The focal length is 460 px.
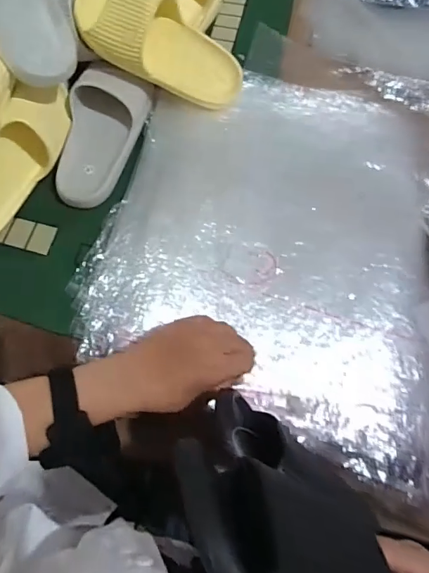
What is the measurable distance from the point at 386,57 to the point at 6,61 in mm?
537

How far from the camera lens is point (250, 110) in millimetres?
600

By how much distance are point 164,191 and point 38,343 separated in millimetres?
231

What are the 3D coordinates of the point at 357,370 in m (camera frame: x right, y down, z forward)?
(0.138, 0.077, 0.532)

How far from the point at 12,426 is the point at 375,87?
0.613 metres

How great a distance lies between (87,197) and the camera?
0.561m

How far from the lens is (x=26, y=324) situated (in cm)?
51.0

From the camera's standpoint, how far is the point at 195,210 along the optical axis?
0.549 meters

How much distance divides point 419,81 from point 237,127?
0.261 meters

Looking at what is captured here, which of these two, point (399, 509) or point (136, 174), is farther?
point (136, 174)

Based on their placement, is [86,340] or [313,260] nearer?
[86,340]

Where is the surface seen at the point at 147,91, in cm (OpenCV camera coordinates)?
(-9.4, -27.2, 59.9)

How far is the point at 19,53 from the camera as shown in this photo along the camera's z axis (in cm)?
47.0

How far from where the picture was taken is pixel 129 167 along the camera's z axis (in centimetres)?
57.9

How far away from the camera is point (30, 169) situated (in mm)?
549

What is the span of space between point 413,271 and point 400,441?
0.592 feet

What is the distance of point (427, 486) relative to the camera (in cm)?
51.5

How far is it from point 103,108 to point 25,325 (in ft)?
0.966

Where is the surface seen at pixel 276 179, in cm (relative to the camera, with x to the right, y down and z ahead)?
(7.3, -13.9, 58.3)

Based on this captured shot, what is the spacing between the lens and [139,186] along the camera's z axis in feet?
1.857
